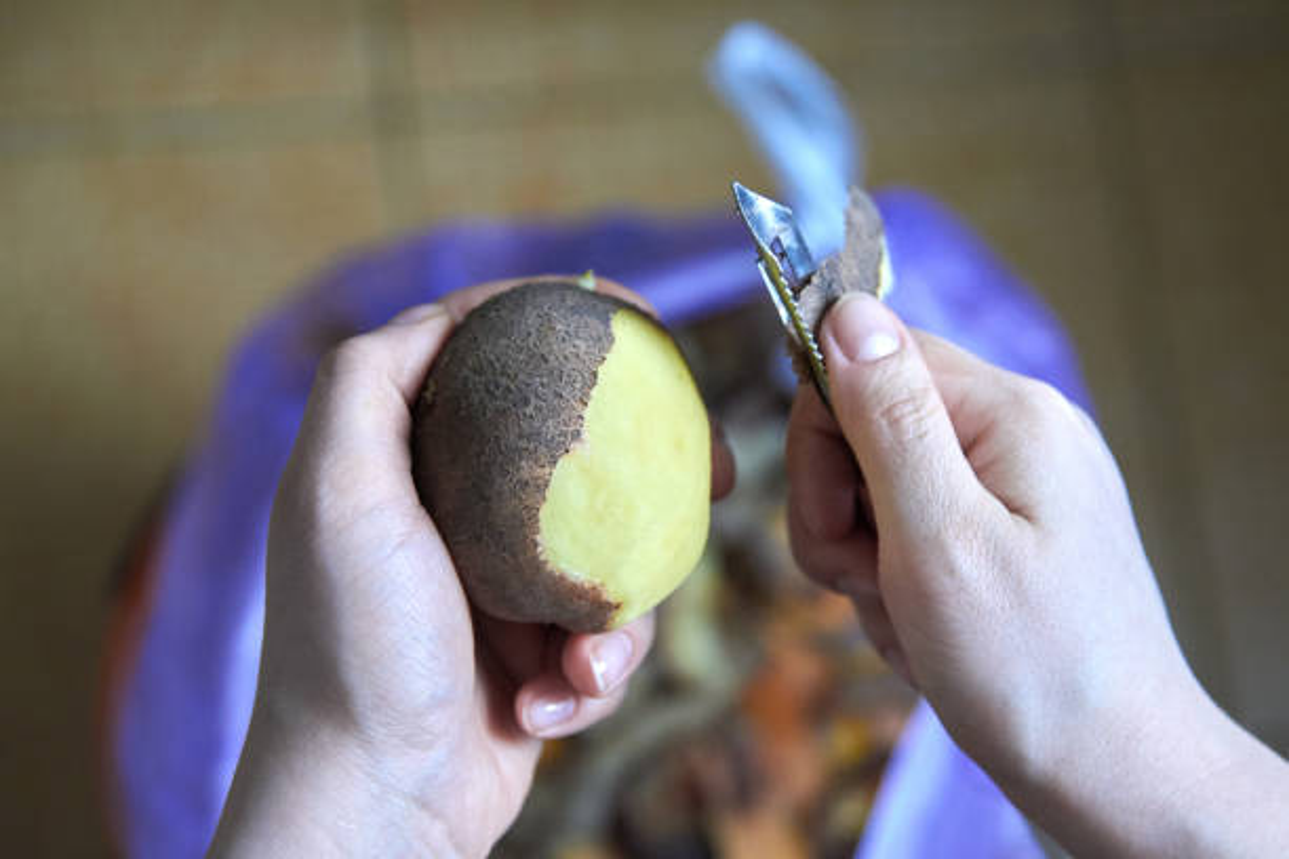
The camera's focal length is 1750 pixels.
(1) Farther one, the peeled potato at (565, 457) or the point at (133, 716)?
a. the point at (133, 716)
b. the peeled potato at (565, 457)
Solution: a.
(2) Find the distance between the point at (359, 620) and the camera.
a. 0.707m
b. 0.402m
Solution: b.
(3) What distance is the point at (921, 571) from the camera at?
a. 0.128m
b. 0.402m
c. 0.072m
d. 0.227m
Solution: b.
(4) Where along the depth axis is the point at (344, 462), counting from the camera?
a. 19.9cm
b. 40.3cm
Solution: b.
